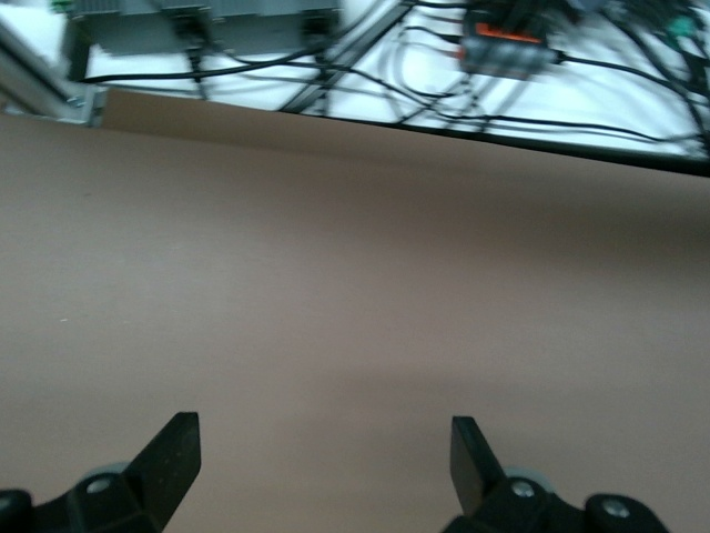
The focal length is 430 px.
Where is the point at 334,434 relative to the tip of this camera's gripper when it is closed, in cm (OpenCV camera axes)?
(-1.1, 9.5, 23.4)

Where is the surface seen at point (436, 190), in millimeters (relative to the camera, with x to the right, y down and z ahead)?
(80, -79, 438)

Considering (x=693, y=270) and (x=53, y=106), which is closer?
(x=53, y=106)

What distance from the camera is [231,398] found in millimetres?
396

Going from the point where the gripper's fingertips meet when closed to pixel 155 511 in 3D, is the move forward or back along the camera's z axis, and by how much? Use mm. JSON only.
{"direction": "back", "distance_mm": 47}

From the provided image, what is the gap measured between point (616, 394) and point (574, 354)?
0.057m

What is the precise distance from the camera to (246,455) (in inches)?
15.36

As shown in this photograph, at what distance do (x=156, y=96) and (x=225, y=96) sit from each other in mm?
68

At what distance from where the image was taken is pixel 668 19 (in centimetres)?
47.3

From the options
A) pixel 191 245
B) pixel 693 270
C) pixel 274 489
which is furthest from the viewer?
pixel 693 270

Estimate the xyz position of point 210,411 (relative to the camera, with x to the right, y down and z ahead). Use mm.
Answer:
(-136, 132, 393)

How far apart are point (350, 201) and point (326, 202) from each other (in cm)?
2.3

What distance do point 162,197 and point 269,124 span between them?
127 mm

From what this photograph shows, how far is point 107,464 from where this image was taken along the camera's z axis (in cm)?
38.1

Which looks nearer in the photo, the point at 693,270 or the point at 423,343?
the point at 423,343

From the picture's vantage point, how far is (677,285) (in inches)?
17.40

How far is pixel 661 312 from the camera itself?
43.7 cm

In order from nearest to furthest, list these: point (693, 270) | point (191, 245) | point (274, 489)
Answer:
point (274, 489), point (191, 245), point (693, 270)

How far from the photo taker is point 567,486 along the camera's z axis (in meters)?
0.406

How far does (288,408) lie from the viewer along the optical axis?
399 millimetres

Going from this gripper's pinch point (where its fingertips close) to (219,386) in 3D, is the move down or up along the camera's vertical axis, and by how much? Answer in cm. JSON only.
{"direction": "down", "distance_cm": 5.0}

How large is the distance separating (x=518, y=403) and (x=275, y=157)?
1.117ft

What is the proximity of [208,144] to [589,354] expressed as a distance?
435 millimetres

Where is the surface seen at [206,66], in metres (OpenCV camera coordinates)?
(-0.154, -0.207, 0.436)

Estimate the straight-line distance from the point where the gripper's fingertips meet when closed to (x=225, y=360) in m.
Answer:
0.263

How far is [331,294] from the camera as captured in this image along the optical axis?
416 millimetres
